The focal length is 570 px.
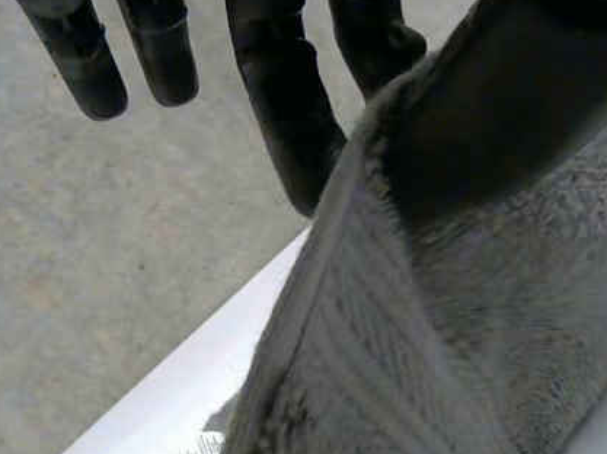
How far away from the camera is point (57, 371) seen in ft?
2.15

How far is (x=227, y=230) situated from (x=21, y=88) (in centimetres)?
27.0

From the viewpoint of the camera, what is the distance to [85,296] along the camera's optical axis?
66.4 centimetres

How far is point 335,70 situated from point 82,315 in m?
0.44

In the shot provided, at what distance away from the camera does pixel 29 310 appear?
64.6 centimetres

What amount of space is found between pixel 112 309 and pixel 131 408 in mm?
119

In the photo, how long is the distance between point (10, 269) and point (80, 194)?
110mm

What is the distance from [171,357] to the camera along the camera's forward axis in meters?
0.68

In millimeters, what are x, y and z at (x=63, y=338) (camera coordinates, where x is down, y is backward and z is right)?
(127, -657, -271)

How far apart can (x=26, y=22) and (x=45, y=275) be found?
27.3 centimetres

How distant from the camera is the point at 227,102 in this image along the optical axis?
71.8cm

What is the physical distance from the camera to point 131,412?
2.010ft

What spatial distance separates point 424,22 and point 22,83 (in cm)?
51.5

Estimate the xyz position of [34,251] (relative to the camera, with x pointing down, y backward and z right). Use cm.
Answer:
(2.8, -64.8, -29.5)

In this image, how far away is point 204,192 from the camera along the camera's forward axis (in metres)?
0.71

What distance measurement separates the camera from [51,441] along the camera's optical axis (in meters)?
0.65

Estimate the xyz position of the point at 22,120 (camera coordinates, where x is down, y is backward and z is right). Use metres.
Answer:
(-0.114, -0.643, -0.301)

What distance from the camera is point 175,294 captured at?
69.8cm
